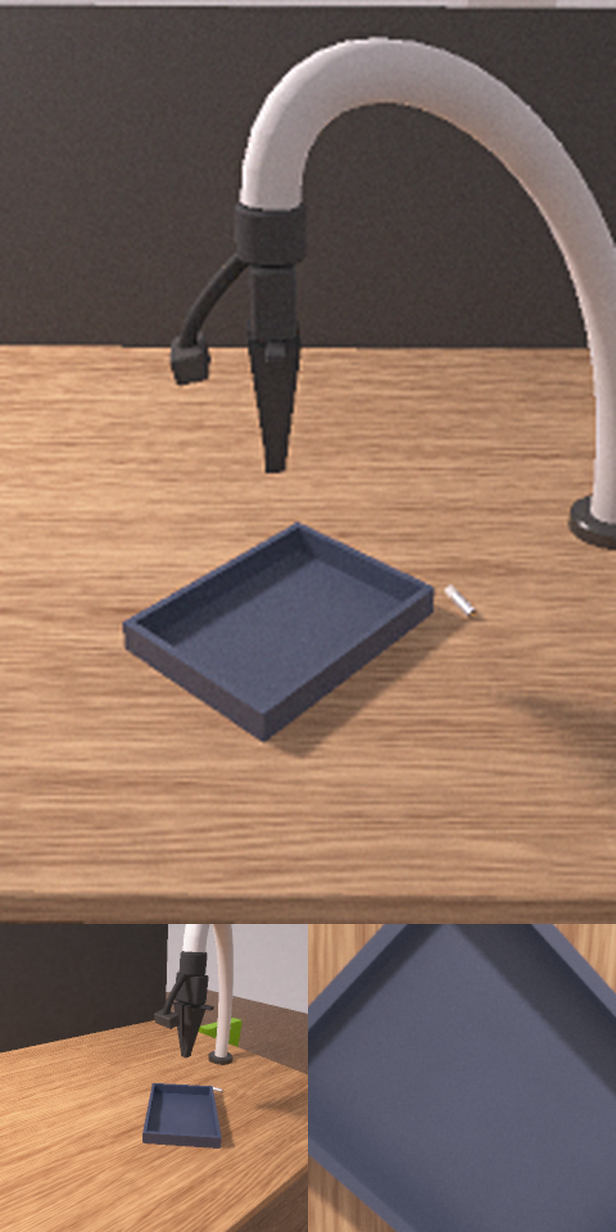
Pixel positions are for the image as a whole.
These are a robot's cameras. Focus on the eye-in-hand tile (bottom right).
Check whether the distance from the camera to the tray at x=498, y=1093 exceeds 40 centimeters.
no
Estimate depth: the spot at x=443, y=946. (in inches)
10.1 inches
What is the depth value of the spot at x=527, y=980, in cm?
25.7 centimeters
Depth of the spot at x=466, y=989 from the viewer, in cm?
26.0 centimeters
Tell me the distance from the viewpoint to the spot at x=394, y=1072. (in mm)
271 millimeters
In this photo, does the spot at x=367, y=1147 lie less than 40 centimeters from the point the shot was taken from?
yes
